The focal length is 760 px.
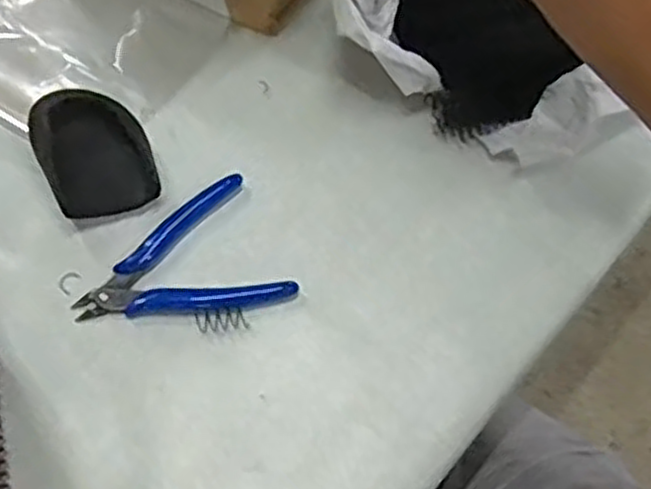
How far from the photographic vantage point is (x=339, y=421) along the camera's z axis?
41.5 centimetres

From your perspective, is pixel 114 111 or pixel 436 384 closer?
pixel 436 384

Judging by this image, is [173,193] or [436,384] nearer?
[436,384]

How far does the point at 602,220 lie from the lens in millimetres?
483

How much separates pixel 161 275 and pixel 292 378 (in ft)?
0.32

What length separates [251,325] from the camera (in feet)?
1.43

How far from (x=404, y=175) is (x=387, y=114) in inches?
1.83

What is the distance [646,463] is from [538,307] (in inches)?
38.66

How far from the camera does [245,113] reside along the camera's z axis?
1.666 feet

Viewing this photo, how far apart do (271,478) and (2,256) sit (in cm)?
20.5

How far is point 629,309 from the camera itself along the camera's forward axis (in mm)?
1397

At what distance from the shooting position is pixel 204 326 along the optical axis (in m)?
0.43

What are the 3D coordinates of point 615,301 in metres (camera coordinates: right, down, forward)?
(0.524, 0.103, 1.395)

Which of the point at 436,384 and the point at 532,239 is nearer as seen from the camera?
the point at 436,384

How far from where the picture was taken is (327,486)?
0.40 metres

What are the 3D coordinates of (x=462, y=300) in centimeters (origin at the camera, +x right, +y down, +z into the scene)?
(8.1, 3.3, 45.3)

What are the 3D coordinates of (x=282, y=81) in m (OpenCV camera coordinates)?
(-0.029, -0.112, 0.518)

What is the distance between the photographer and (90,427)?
0.41 metres

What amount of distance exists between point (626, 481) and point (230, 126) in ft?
1.38

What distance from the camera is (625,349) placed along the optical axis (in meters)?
1.38

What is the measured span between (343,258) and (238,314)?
73mm
